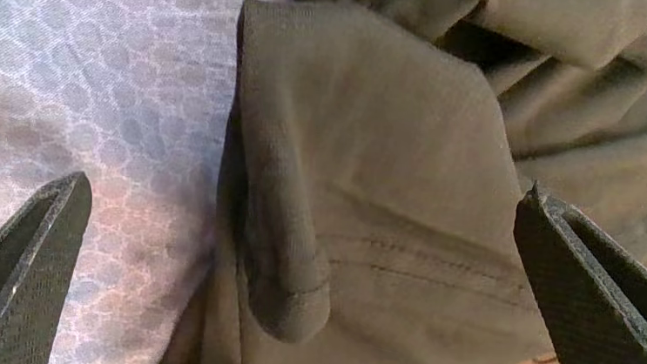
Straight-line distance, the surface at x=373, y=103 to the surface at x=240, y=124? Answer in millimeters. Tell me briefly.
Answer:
The distance of the surface at x=373, y=103 from the surface at x=240, y=124 is about 34 millimeters.
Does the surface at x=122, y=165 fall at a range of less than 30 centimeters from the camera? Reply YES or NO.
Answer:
YES
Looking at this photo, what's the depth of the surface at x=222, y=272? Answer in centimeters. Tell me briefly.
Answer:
From the viewpoint of this photo, the surface at x=222, y=272 is 15.4 centimeters away.
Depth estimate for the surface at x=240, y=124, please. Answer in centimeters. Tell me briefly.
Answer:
The surface at x=240, y=124 sits 14.6 centimeters from the camera.
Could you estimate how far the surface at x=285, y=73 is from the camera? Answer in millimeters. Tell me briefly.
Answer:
The surface at x=285, y=73 has a depth from the camera of 136 millimeters.
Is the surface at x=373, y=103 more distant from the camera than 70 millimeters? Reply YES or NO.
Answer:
YES
